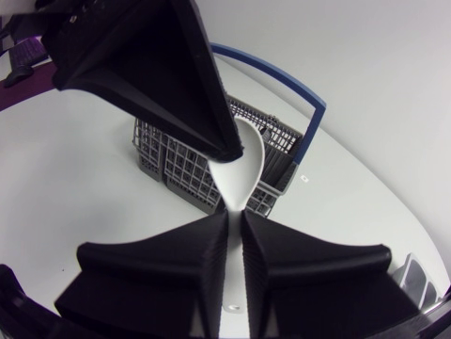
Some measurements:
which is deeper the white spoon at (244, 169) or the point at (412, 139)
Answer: point at (412, 139)
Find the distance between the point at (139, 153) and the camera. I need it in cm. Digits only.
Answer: 31.2
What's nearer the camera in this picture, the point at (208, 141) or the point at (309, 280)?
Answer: point at (309, 280)
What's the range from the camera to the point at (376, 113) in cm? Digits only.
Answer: 49.1
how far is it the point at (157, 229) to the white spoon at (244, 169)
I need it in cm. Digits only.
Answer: 22.7
